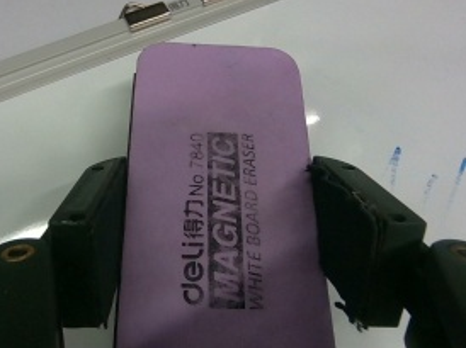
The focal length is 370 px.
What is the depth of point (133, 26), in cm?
14.9
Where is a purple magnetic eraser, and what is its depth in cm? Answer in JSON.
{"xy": [225, 314], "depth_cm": 7.5}
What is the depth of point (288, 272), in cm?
8.0
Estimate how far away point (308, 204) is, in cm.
8.6
